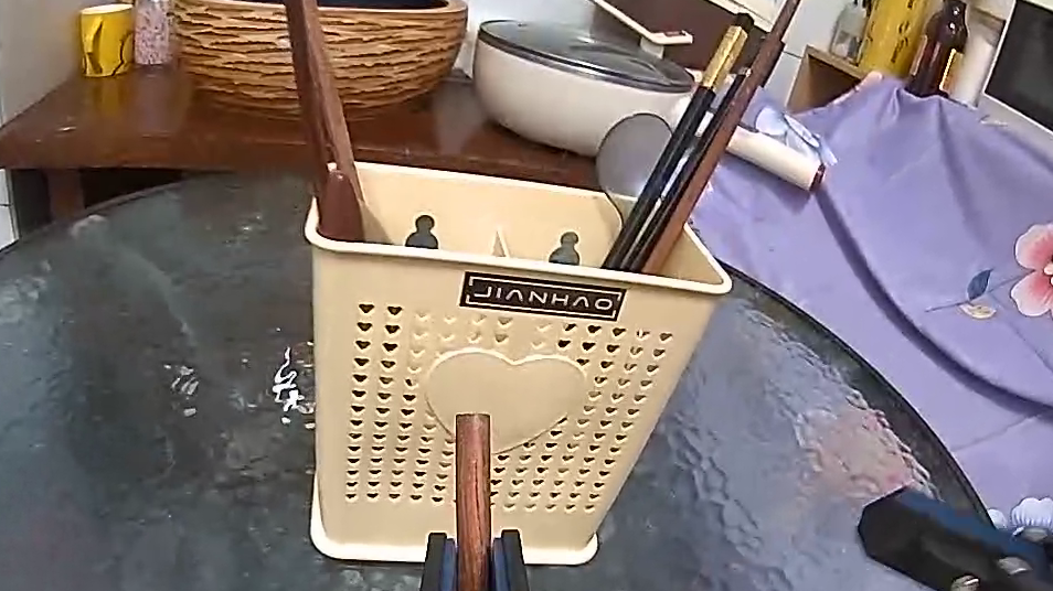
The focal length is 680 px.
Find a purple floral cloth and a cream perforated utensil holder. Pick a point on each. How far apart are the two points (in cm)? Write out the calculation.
Purple floral cloth: at (1008, 299), depth ≈ 63.5 cm
Cream perforated utensil holder: at (573, 358), depth ≈ 23.0 cm
Offset across the image ≈ 62.1 cm
Depth offset = 63.5 - 23.0 = 40.5 cm
Total distance = √(offset across the image² + depth offset²) = √(62.1² + 40.5²) = 74.1 cm
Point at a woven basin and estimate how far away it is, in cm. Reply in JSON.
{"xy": [395, 40], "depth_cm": 68.3}
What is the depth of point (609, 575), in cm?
31.0
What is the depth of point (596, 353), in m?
0.229
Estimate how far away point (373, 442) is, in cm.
25.0
